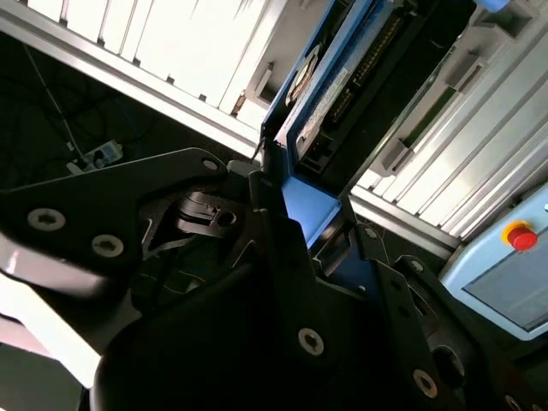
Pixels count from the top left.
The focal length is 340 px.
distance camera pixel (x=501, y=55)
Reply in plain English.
Roughly 36 cm from the viewpoint.

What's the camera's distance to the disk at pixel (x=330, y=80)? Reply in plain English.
The depth is 13 cm.

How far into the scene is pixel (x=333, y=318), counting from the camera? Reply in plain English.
Roughly 8 cm.

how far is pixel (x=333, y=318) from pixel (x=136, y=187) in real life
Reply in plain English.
Around 6 cm.

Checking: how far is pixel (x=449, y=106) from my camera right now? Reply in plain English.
Roughly 37 cm from the viewpoint.

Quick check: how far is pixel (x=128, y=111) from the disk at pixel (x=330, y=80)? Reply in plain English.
Estimated: 125 cm.

